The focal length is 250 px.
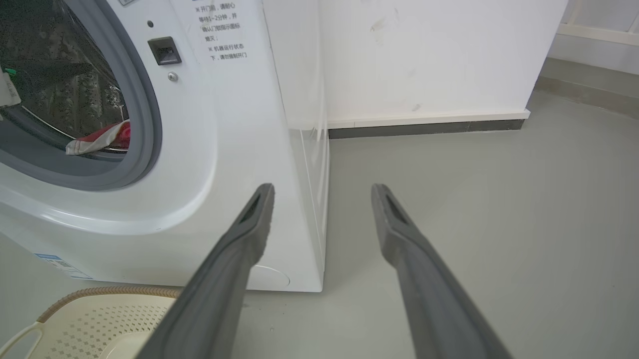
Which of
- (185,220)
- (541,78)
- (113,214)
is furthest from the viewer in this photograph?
(541,78)

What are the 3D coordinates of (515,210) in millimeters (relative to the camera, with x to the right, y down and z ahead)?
(510, 85, 616)

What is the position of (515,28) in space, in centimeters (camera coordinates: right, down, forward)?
(54.9, -41.4, 65.0)

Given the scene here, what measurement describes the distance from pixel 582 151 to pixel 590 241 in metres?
0.387

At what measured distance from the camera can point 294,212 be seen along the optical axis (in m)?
0.323

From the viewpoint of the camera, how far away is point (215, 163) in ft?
0.898

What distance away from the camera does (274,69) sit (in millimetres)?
203

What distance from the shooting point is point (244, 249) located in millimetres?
79

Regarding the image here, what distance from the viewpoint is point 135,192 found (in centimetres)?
35.1

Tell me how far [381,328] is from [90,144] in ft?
2.000

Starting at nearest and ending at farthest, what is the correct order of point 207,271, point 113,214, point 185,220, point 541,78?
point 207,271 → point 185,220 → point 113,214 → point 541,78

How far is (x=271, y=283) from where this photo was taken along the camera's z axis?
483 millimetres

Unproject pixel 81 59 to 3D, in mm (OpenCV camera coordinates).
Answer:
(-567, -284, 558)

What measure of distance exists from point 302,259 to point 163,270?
11.43 inches

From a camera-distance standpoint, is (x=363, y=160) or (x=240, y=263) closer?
(x=240, y=263)

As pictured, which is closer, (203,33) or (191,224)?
(203,33)

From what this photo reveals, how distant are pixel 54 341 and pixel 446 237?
0.798 meters

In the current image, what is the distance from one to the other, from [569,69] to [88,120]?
70.54 inches

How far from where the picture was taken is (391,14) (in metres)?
0.669

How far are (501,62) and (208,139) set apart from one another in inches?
33.80

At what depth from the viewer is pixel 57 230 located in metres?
0.404

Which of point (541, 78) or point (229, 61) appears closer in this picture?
point (229, 61)

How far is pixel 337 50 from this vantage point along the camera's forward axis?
74.8 centimetres
